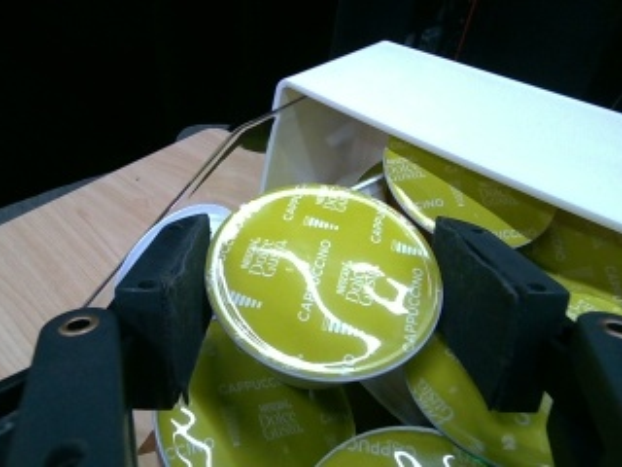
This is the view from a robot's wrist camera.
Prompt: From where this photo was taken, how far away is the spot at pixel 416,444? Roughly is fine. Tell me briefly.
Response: 0.08 m, roughly.

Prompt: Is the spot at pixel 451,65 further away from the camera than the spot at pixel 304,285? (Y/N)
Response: Y.

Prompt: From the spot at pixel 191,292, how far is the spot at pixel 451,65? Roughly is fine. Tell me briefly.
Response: 0.13 m or so.

